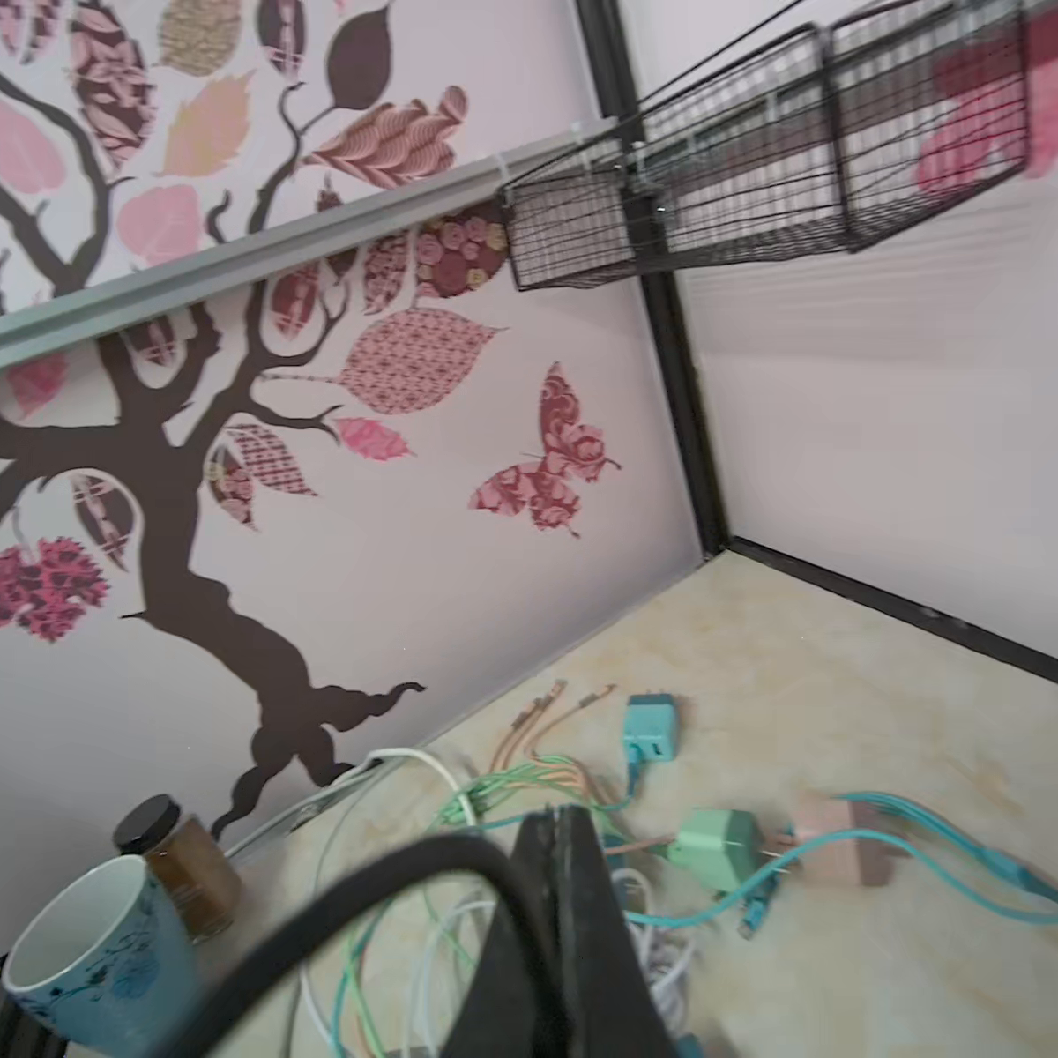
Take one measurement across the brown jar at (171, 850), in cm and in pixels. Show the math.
True size ≈ 11.3 cm
Opposite edges: (136, 808), (230, 921)
Size in pixels = √((230 - 136)² + (921 - 808)²) = 147 px
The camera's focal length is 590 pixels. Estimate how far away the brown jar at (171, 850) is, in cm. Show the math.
Distance from the camera = focal length · true size / size in pixels = 590 · 11.3 / 147 = 45.4 cm
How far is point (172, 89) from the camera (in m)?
0.460
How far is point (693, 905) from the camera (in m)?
0.372
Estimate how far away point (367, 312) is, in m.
0.553
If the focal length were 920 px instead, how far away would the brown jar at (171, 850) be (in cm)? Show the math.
Distance from the camera = focal length · true size / size in pixels = 920 · 11.3 / 147 = 70.7 cm
